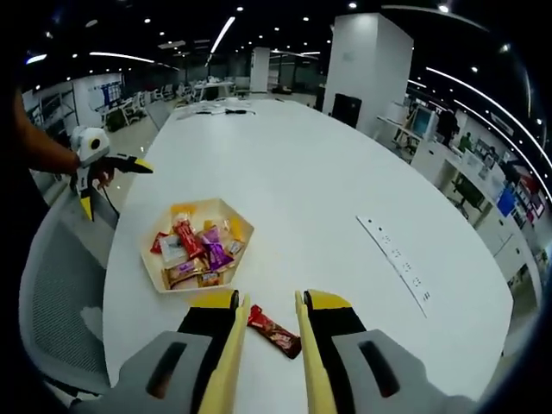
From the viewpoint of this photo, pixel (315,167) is 22.5 inches away.
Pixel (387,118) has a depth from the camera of 75.7 inches.
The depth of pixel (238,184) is 18.6 inches.
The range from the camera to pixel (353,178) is 21.6 inches.
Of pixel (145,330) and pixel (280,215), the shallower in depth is pixel (145,330).
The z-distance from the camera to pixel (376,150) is 31.2 inches.
